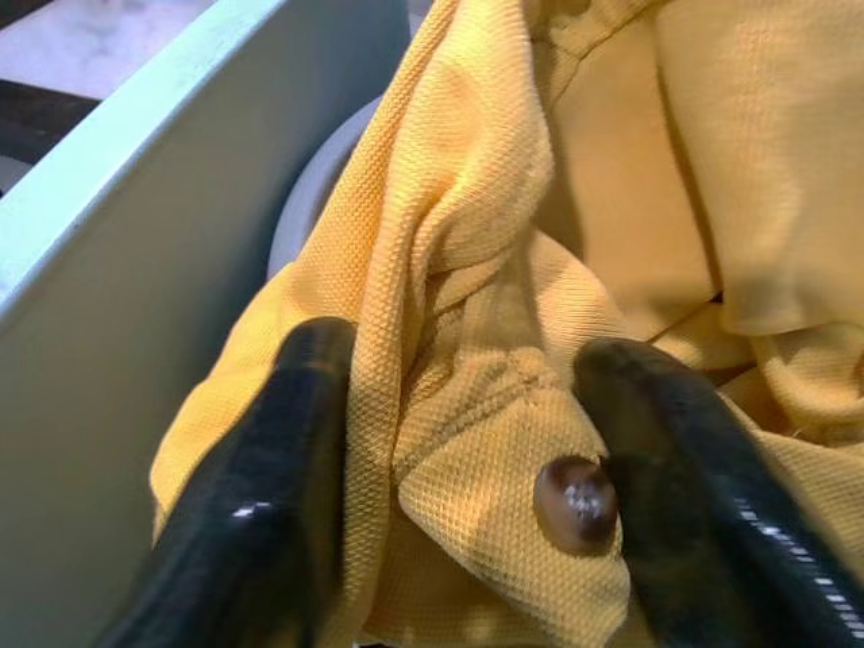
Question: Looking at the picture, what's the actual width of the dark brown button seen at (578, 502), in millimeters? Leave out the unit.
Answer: 11

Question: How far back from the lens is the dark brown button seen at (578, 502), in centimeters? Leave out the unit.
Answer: 6.8

